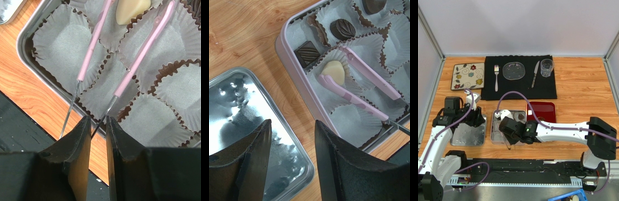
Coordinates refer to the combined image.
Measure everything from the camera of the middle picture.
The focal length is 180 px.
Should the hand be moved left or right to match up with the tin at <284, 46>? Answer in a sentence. Compared with the jaws, the tin at <284, 46> is off to the left.
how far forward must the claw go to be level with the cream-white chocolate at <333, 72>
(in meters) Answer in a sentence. To be level with the cream-white chocolate at <333, 72>, the gripper must still advance 0.10 meters.
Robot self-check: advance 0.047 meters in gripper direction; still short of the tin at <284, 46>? Yes
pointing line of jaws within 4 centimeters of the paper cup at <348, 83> No
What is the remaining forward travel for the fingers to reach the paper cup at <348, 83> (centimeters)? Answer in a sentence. The forward distance from the fingertips along the tool axis to the paper cup at <348, 83> is 9 centimeters.
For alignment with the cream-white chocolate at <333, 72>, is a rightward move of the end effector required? Yes
